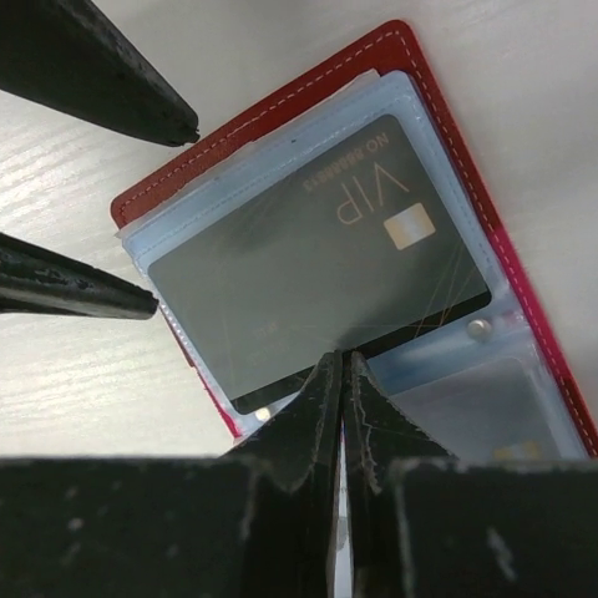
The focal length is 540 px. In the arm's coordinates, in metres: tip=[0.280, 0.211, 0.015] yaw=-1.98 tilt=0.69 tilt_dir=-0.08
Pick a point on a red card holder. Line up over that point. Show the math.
Red card holder: at (384, 52)
Spot straight below the gripper: (351, 349)
Gap right in the image ≈ 0.009 m
Gap up in the image ≈ 0.080 m
Image right, in the arm's axes = (cos(yaw), sin(yaw)) = (cos(-1.98), sin(-1.98)) = (-0.398, -0.917)
Image up, in the arm's axes = (-sin(yaw), cos(yaw)) = (0.917, -0.398)
Move = gap right × image right + gap up × image up = 0.009 × (-0.398, -0.917) + 0.080 × (0.917, -0.398) = (0.070, -0.040) m
New position = tip + move = (0.280, 0.211) + (0.070, -0.040) = (0.350, 0.171) m
Length of the move = √(0.070² + (-0.040)²) = 0.081 m
Already lined up (within 0.02 m)? 0.081 ≥ 0.02, so no
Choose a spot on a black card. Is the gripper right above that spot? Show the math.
Black card: at (333, 267)
Spot straight below the gripper: (351, 349)
Gap right in the image ≈ -0.004 m
Gap up in the image ≈ 0.026 m
Image right, in the arm's axes = (cos(yaw), sin(yaw)) = (cos(-1.98), sin(-1.98)) = (-0.398, -0.917)
Image up, in the arm's axes = (-sin(yaw), cos(yaw)) = (0.917, -0.398)
Move = gap right × image right + gap up × image up = -0.004 × (-0.398, -0.917) + 0.026 × (0.917, -0.398) = (0.025, -0.007) m
New position = tip + move = (0.280, 0.211) + (0.025, -0.007) = (0.305, 0.204) m
Length of the move = √(0.025² + (-0.007)²) = 0.026 m
Lined up (within 0.02 m)? 0.026 ≥ 0.02, so no
